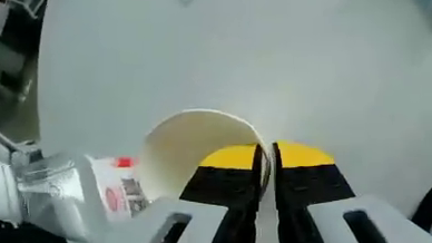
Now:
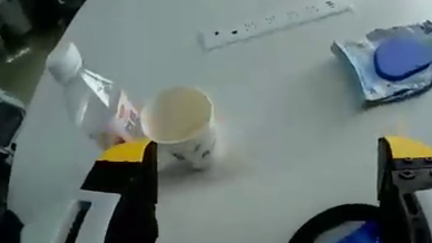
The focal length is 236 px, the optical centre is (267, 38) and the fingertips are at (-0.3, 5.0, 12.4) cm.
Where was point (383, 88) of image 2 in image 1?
out of view
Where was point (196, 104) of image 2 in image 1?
[208, 122]
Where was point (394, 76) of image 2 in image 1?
out of view
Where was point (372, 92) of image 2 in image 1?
out of view
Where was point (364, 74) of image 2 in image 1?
out of view
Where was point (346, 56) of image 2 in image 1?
out of view
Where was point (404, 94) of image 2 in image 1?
out of view
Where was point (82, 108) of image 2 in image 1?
[69, 219]
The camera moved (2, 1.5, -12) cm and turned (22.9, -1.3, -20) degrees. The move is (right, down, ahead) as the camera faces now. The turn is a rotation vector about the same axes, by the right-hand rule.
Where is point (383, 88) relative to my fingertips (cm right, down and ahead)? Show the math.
In image 1: out of view, so can't triangulate
Depth by eye ~ 27.9 cm
Right of the camera ~ 15.3 cm
Down from the camera ~ 6.6 cm
Offset = (right, down, depth) - fingertips = (15.3, 6.6, 27.9) - (-0.3, 5.0, 12.4) = (15.6, 1.6, 15.5) cm
Between the fingers? no
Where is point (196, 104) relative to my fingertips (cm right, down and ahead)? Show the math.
In image 1: (208, 122)
Lens distortion: small
Corrected for the turn = (208, 122) rotated by (-22.9, 1.3, 20) degrees = (150, 216)
Shift in y = 216 - 104 = 112 px
Pixels from centre = 216 - 38 = 178 px
Depth = (focal length * move down - pixels from centre * move ahead) / shift = (236 * 1.5 - 178 * (-12)) / 112 = (354 - (-2136)) / 112 = 2490 / 112 = 22.2 cm
Right of the camera ~ -7.1 cm
Down from the camera ~ 6.6 cm
Offset = (right, down, depth) - fingertips = (-7.1, 6.6, 22.2) - (-0.3, 5.0, 12.4) = (-6.8, 1.6, 9.8) cm
Between the fingers? no
